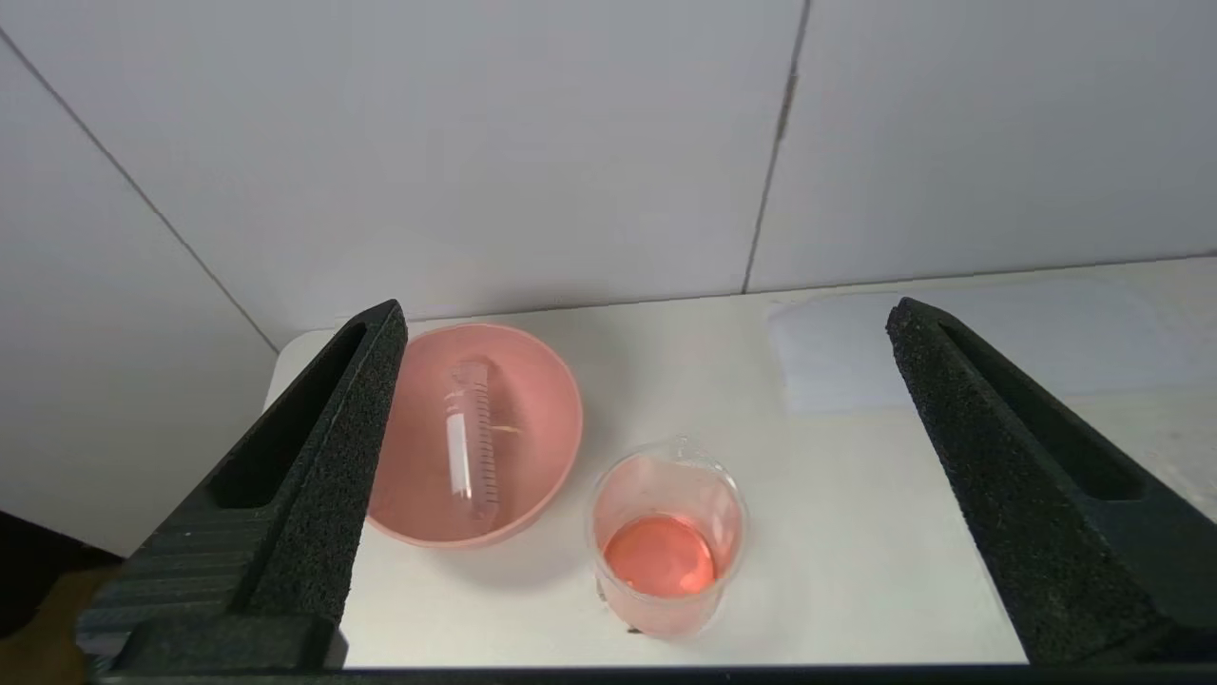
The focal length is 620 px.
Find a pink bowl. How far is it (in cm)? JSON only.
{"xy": [534, 391], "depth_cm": 42.8}
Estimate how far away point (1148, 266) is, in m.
0.508
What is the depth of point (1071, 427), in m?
0.083
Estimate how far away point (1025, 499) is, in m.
0.080
